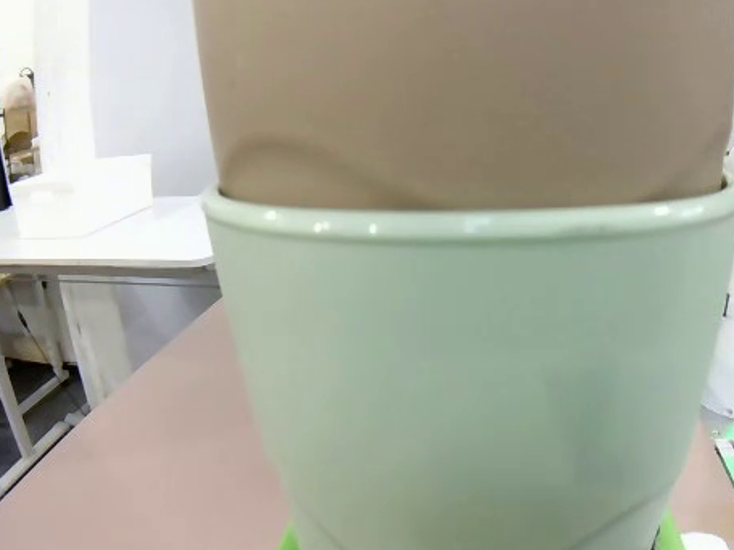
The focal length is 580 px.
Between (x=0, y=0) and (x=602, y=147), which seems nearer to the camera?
(x=602, y=147)

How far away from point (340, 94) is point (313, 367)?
30mm

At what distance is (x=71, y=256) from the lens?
3.769 ft

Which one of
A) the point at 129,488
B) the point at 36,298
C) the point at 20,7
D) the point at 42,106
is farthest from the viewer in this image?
the point at 20,7

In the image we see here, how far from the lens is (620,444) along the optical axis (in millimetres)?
64

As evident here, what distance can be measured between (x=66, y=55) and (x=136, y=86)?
1.098 feet

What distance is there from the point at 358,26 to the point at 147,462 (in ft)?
1.618

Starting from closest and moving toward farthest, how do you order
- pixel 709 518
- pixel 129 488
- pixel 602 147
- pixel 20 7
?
pixel 602 147 < pixel 709 518 < pixel 129 488 < pixel 20 7

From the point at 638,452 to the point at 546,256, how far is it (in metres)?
0.033

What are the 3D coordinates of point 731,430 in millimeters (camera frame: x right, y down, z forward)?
(507, 211, 684)

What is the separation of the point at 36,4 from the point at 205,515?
2092mm

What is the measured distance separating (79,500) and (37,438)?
2019 mm

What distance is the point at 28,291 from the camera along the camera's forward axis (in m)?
2.413

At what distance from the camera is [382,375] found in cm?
6.1

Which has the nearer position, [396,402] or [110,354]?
[396,402]

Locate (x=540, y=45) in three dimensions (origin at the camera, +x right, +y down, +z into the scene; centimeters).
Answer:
(1.5, -2.1, 4.9)

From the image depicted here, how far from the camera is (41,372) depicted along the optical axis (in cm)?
252.2

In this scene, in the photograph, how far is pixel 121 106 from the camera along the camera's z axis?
1.989m

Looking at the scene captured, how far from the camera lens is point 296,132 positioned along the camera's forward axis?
5.9cm

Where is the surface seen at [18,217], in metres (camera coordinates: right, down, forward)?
(-0.904, -0.162, 1.329)

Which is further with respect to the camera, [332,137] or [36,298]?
[36,298]

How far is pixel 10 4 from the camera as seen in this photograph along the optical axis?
10.371ft

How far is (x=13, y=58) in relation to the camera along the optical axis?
122.65 inches
